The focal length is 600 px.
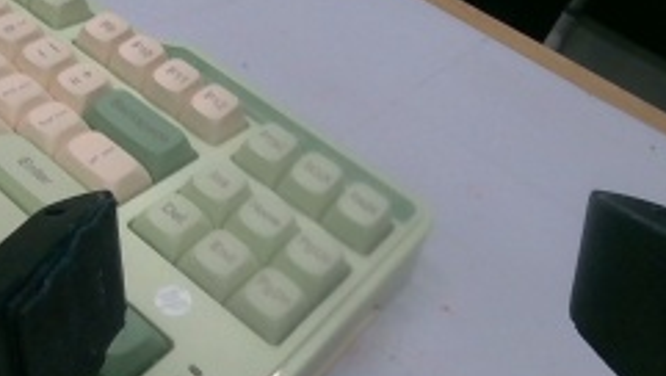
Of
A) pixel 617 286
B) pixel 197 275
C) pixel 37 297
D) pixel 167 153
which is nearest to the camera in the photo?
pixel 37 297

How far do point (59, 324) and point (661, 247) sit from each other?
7.9cm

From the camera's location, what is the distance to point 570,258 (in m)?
0.277

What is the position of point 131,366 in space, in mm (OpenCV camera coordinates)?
(-49, 43, 142)

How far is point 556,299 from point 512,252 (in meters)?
0.027

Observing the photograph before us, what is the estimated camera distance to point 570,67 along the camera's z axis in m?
0.498

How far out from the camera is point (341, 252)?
18.0 centimetres

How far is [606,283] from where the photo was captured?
9.2 centimetres

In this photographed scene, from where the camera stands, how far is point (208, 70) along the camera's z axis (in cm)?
24.3

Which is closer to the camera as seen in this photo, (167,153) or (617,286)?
(617,286)

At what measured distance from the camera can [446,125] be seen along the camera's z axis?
1.084 feet

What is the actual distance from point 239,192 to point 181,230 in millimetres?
24

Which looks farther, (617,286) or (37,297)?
(617,286)

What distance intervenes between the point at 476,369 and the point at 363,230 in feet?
0.220

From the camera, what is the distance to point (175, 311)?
15.9cm

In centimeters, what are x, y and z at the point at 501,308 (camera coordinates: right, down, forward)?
(6.6, 4.7, 23.8)

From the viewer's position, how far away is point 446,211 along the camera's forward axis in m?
0.273

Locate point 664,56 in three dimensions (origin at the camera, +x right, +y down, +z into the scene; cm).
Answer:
(81.2, -32.1, 152.6)

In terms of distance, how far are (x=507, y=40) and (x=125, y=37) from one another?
36.0 cm

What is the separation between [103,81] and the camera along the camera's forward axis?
0.671ft

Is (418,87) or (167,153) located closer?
(167,153)

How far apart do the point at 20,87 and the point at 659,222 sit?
19.0 centimetres

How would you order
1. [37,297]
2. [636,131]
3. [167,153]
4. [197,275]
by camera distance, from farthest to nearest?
[636,131] > [167,153] > [197,275] > [37,297]
